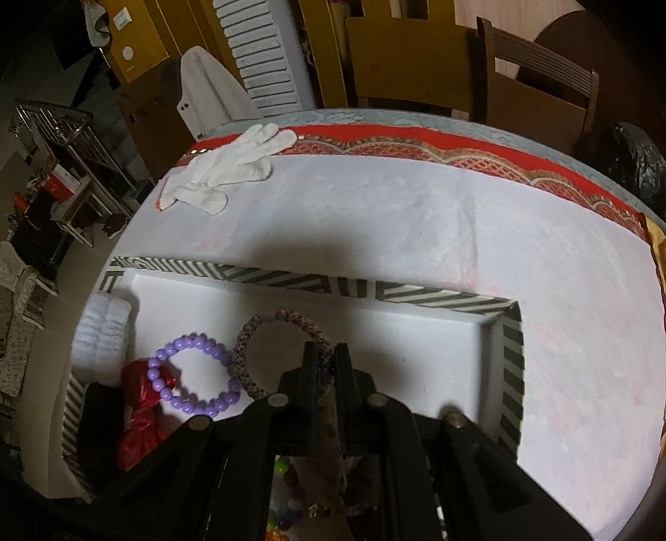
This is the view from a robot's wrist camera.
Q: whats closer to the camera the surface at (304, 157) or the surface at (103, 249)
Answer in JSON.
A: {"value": "surface at (304, 157)"}
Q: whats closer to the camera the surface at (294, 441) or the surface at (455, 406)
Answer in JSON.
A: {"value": "surface at (294, 441)"}
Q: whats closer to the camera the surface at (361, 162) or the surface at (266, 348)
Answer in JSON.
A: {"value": "surface at (266, 348)"}
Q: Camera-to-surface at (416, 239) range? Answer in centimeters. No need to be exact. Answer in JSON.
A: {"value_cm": 18}
